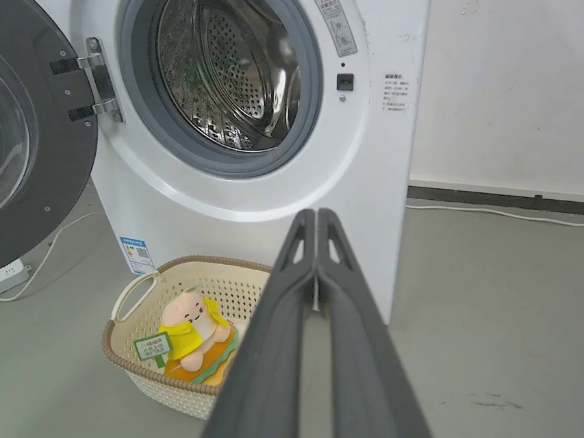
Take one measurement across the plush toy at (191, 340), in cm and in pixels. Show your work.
Actual size ≈ 14.0 cm
Edges: (165, 306), (215, 371)
Apparent size = √((215 - 165)² + (371 - 306)²) = 82 px
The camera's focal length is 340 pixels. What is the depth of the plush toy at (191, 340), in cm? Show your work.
Depth = focal length · actual size / apparent size = 340 · 14.0 / 82 = 58.0 cm
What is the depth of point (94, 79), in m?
0.54
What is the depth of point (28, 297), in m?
0.80
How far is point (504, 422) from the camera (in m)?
0.51
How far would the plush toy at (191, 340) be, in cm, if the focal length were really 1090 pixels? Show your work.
Depth = focal length · actual size / apparent size = 1090 · 14.0 / 82 = 186.1 cm
